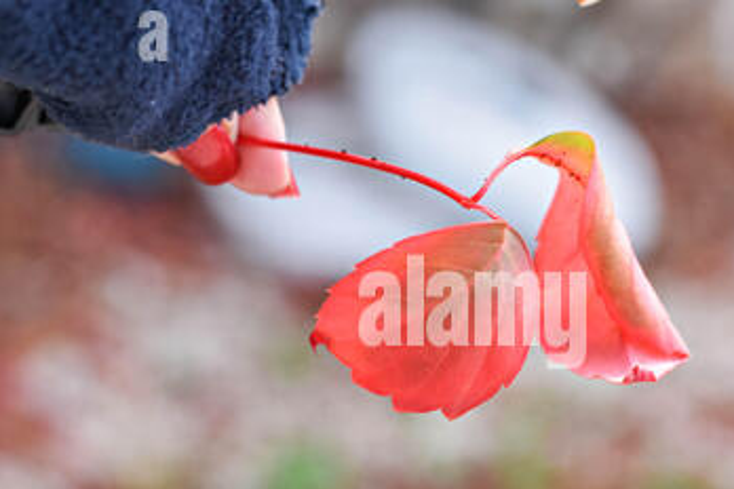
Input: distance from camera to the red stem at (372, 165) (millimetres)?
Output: around 279 millimetres
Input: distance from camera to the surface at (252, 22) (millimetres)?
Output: around 252 millimetres
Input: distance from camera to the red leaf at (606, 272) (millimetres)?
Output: around 261 millimetres
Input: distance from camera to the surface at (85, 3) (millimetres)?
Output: around 240 millimetres
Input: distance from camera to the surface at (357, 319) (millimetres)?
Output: around 268 millimetres
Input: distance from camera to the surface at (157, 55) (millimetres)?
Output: around 245 millimetres
